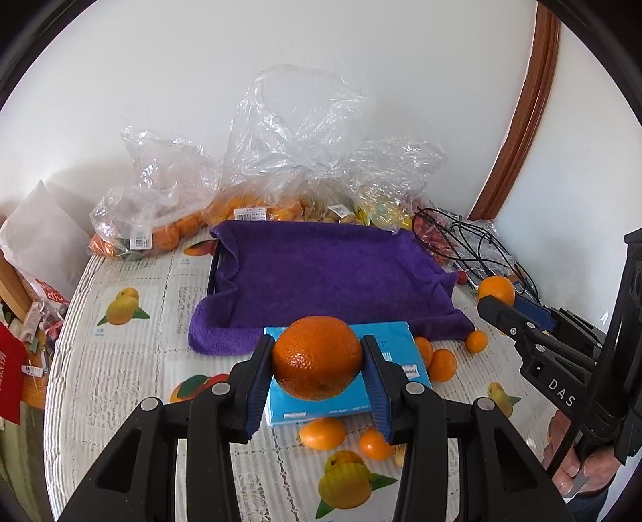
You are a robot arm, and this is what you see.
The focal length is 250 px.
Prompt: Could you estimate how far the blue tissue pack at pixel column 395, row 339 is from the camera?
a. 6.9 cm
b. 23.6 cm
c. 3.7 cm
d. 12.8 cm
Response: b

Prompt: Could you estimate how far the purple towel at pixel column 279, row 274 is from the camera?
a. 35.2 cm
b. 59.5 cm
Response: a

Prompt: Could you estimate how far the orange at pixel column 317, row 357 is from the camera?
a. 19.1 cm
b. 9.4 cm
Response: b

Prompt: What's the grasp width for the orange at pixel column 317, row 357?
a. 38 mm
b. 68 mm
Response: a

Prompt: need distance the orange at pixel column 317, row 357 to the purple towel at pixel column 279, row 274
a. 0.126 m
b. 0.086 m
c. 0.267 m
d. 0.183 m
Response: c

